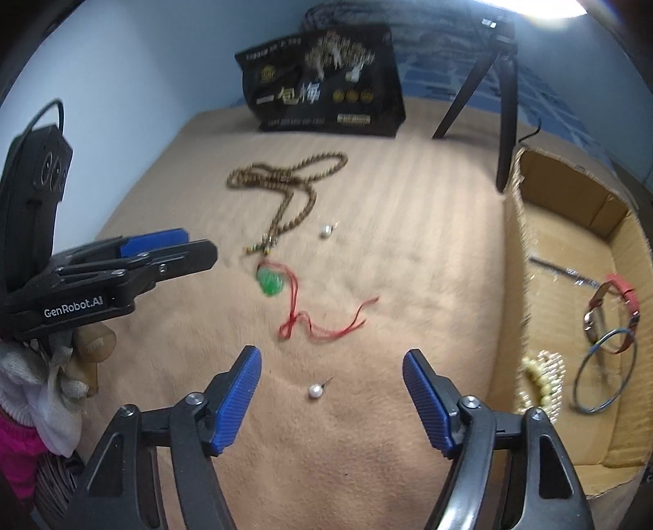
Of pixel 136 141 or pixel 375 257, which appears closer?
pixel 375 257

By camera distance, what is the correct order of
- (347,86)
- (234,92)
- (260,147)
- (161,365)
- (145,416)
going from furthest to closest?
1. (234,92)
2. (260,147)
3. (347,86)
4. (161,365)
5. (145,416)

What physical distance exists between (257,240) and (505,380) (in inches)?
9.09

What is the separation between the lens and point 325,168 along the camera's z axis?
10.61 inches

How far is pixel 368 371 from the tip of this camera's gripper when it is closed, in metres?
0.04

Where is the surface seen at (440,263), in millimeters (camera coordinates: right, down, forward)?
(89, -16, 186)

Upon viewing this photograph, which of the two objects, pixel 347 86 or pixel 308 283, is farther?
pixel 347 86

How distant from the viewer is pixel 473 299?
166mm

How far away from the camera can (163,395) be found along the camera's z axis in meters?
0.18

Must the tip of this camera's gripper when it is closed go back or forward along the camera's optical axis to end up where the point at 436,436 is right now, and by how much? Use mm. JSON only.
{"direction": "back", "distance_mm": 61}

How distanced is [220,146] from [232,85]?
39.7 cm

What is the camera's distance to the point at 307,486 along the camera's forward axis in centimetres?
12.7

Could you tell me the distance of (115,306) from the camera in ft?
0.26

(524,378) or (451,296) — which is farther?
(451,296)

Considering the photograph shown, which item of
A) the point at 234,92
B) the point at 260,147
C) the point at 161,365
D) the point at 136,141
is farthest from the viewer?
the point at 234,92

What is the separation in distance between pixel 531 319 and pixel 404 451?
133mm

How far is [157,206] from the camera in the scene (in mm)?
322

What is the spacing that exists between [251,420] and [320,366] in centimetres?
6.6

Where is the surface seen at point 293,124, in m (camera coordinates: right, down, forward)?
(-0.054, -0.244, 0.327)

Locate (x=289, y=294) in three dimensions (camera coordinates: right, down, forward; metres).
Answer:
(-0.032, 0.009, 0.199)

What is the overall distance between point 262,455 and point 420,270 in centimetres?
18.2

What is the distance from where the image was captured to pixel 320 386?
0.16 meters

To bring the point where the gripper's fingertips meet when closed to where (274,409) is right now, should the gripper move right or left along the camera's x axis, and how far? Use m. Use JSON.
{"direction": "left", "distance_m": 0.040}

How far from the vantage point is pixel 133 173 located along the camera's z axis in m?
0.40

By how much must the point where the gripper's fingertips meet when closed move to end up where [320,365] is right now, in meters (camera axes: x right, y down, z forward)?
(-0.007, 0.020, 0.039)

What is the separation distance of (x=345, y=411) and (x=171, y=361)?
161mm

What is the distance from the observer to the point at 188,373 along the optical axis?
18.3cm
